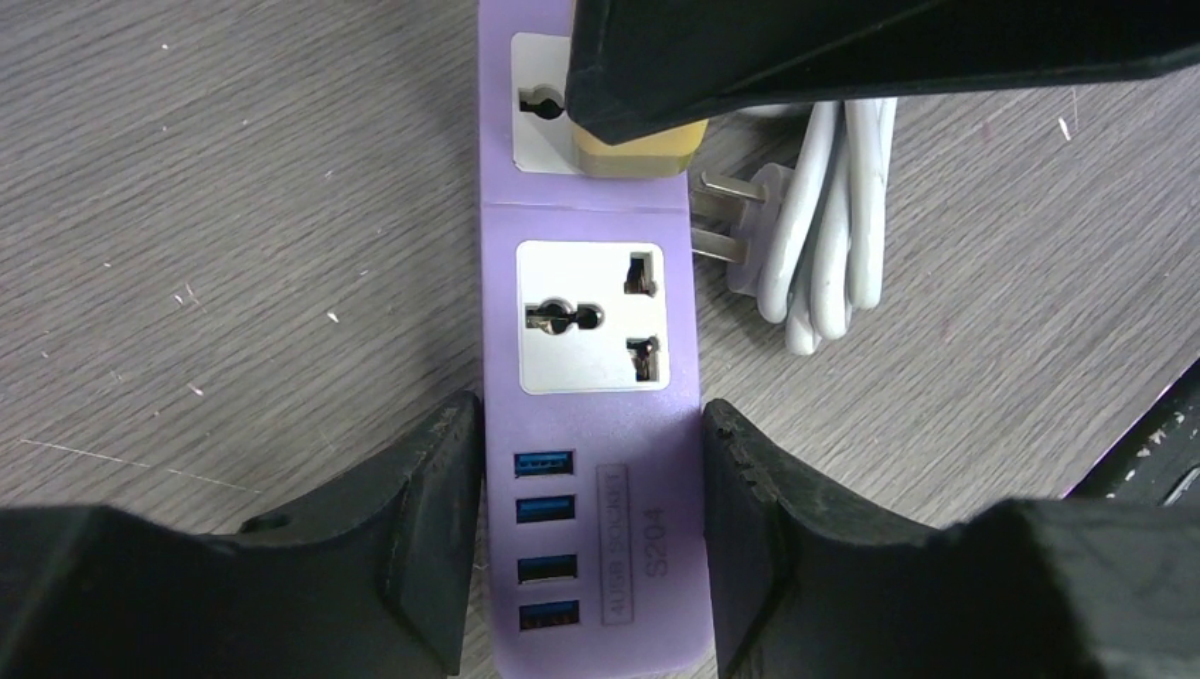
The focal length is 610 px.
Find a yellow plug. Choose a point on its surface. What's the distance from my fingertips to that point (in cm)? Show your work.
Where the fingertips would meet: at (589, 417), depth: about 14.9 cm
Yellow plug: at (651, 156), depth: about 12.3 cm
Ahead = object depth - fingertip depth = 12.3 - 14.9 = -2.6 cm
Right of the fingertips: about 1.3 cm
Down from the fingertips: about -5.5 cm
Total distance = sqrt(ahead^2 + right^2 + down^2) = sqrt((-2.6)^2 + 1.3^2 + (-5.5)^2) = 6.2 cm
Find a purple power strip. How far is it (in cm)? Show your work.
Location: (610, 608)
Opposite edges: (484, 340), (695, 334)
Span in the image = sqrt((695 - 484)^2 + (340 - 334)^2) = 211 px
Physical span: about 4.7 cm
Depth = focal length * physical span / span in the image = 610 * 4.7 / 211 = 13.6 cm
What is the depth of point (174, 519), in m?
0.14
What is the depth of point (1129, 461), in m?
0.21
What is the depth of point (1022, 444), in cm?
19.6
